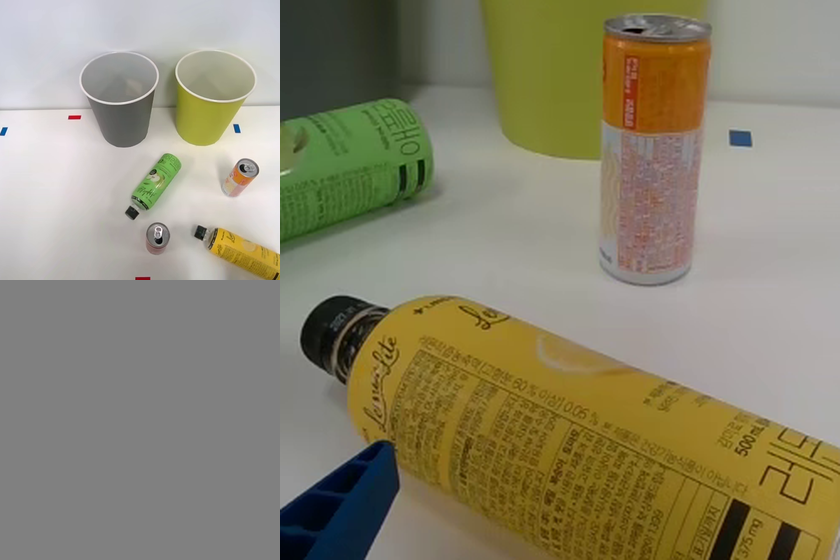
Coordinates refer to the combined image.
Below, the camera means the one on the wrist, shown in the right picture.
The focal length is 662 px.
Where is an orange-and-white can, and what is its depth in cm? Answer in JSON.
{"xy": [652, 148], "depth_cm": 31.7}
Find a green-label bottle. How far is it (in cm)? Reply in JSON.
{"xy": [323, 169], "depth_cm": 36.7}
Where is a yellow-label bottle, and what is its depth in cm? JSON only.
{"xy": [593, 475], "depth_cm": 18.0}
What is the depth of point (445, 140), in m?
0.531
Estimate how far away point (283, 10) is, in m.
0.465
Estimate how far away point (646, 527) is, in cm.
17.2
